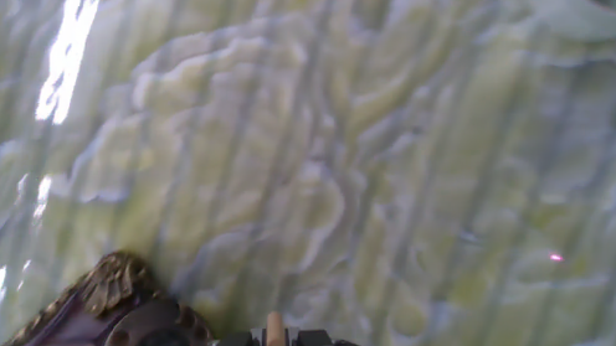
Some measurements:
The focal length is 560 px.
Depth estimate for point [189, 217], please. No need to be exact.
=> 461 millimeters.
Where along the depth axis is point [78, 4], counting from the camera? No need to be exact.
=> 458 millimeters.
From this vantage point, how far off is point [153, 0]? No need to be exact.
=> 452 millimeters.
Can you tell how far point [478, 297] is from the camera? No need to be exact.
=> 445 millimeters.
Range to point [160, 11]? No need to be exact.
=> 452 millimeters.
